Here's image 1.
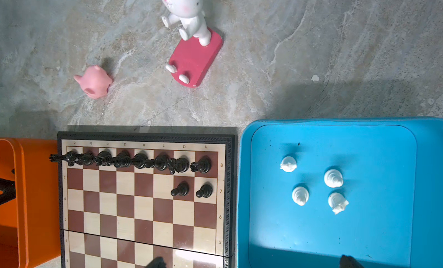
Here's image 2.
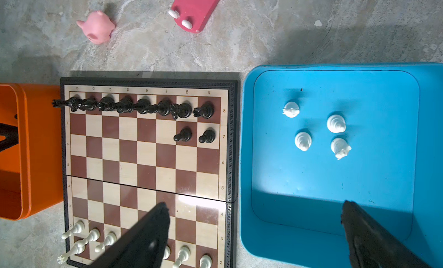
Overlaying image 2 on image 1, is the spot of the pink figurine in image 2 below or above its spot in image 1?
above
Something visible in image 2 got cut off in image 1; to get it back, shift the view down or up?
down
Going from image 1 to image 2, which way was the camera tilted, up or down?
down
